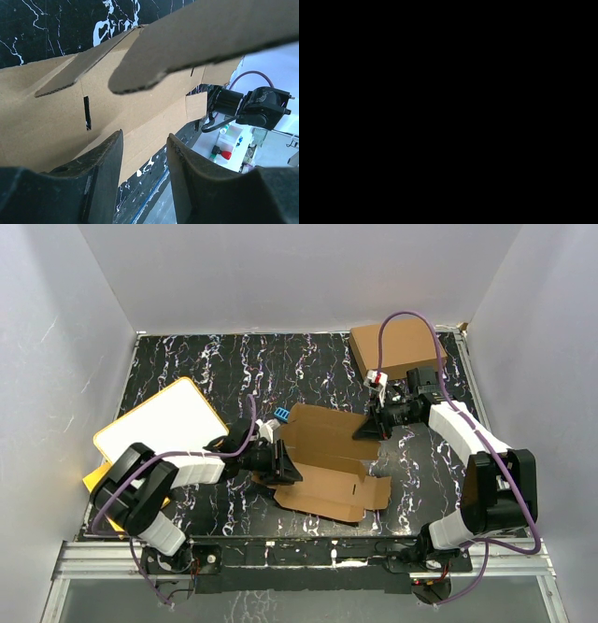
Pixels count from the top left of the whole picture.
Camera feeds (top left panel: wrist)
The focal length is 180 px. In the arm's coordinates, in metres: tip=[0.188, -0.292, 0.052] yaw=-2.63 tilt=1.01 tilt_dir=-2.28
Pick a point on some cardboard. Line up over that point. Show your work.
Cardboard: pixel (56, 121)
Spot straight below the gripper: (115, 124)
Error right in the image ≈ -0.047 m
Error up in the image ≈ 0.028 m
Image right, in the arm's axes = (cos(yaw), sin(yaw)) = (cos(-2.63), sin(-2.63)) = (-0.872, -0.490)
Image up, in the arm's axes = (-sin(yaw), cos(yaw)) = (0.490, -0.872)
Move = error right × image right + error up × image up = -0.047 × (-0.872, -0.490) + 0.028 × (0.490, -0.872) = (0.055, -0.001) m
Target = tip + move = (0.188, -0.292) + (0.055, -0.001) = (0.243, -0.293) m
Length of the move = √(0.055² + (-0.001)²) = 0.055 m
Lined up to begin with (within 0.02 m)? 0.055 ≥ 0.02, so no
